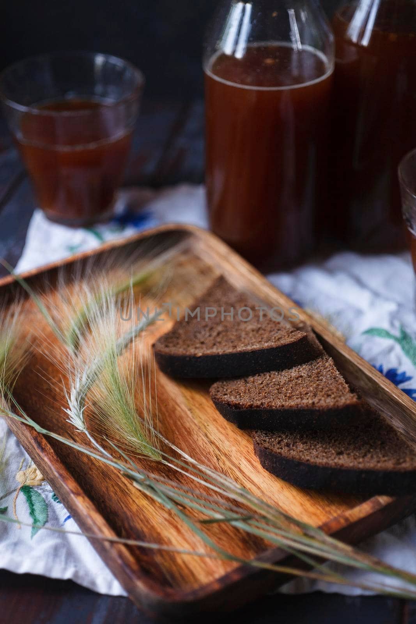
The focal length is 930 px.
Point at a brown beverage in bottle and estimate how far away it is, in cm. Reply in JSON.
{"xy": [267, 149], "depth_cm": 59.4}
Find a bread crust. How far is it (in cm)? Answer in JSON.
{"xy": [237, 361], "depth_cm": 52.1}
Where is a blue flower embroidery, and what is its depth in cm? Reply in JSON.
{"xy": [133, 219], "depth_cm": 72.1}
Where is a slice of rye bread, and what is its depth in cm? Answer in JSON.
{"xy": [231, 339], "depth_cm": 54.0}
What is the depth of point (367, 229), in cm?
64.9
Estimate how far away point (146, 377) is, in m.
0.548
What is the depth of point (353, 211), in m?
0.644
